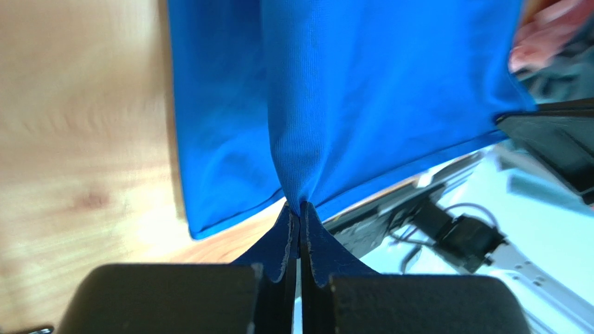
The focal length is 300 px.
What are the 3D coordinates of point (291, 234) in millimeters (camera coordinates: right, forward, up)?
(-3, 100, -22)

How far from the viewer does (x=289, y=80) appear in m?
0.12

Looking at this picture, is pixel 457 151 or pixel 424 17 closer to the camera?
pixel 424 17

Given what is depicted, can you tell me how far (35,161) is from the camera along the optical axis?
131mm

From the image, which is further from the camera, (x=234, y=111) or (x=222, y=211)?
(x=222, y=211)

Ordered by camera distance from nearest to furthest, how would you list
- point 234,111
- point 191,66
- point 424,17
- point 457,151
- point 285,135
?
point 285,135 → point 191,66 → point 234,111 → point 424,17 → point 457,151

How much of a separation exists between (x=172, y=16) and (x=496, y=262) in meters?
0.54

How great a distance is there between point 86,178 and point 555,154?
1.018ft

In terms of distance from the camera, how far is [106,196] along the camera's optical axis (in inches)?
6.42

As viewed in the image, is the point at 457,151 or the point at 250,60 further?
the point at 457,151

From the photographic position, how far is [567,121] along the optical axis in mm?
209

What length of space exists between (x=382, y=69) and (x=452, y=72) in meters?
0.06

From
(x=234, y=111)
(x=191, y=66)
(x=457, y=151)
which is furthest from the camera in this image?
(x=457, y=151)

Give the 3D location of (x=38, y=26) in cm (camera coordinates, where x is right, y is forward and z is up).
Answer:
(-9.5, 10.7, 5.2)

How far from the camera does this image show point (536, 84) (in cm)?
42.3

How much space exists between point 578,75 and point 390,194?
0.986ft

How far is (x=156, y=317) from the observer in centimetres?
3.0

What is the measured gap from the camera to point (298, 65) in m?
0.11

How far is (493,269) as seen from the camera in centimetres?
46.6

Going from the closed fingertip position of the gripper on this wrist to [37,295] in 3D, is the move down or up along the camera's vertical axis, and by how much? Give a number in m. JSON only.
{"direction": "down", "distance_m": 0.053}

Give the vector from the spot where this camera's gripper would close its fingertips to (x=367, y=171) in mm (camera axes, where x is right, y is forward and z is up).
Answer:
(42, 39, 18)

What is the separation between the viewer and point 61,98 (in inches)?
4.88

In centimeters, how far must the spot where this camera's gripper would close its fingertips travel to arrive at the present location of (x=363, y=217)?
31.5

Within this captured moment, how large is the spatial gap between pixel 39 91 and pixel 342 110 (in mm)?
143

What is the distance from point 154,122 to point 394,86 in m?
0.15

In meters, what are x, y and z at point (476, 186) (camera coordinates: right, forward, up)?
(0.458, 0.781, -0.043)

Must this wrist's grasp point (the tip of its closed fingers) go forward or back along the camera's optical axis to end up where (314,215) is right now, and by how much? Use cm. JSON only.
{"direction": "back", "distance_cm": 2.7}
